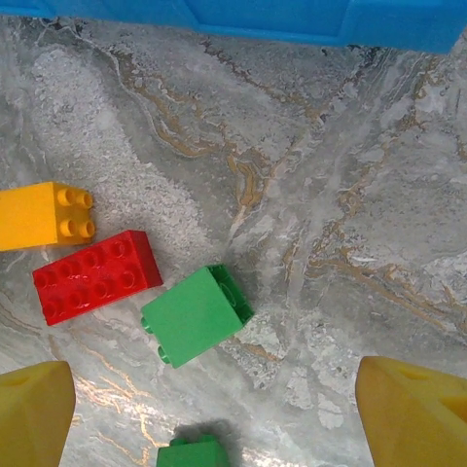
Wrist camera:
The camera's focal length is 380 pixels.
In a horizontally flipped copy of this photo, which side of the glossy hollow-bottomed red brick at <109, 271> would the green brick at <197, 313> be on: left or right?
left
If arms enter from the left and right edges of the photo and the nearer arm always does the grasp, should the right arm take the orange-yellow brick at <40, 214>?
no
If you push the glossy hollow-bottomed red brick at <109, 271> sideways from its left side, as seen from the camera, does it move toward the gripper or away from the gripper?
toward the gripper
